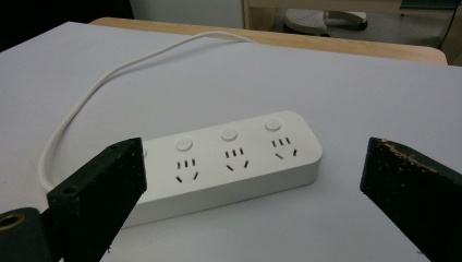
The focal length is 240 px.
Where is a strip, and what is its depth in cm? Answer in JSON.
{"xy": [229, 158], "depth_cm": 19.8}
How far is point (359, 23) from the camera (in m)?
1.737
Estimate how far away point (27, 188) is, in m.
0.236
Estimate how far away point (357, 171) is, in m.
0.211
